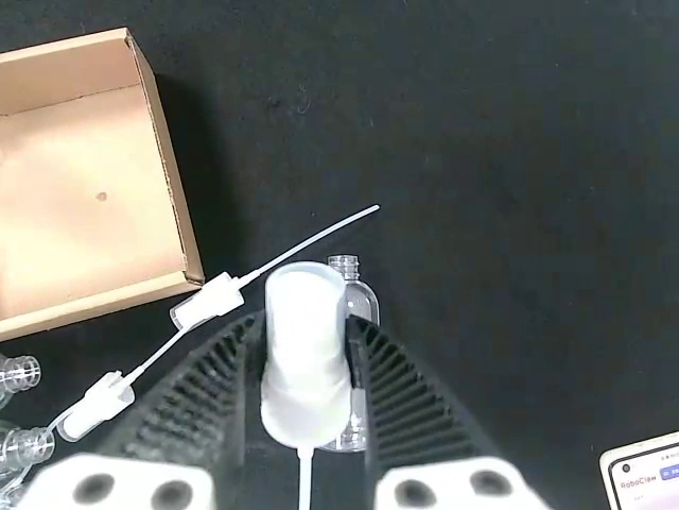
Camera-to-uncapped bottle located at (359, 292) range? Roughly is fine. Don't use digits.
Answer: eleven inches
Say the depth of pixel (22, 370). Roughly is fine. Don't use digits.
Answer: eleven inches
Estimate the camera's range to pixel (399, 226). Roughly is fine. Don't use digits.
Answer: twelve inches
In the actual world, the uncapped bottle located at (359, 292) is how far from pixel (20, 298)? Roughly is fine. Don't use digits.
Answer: eight inches
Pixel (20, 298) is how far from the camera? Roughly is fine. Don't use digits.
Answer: twelve inches
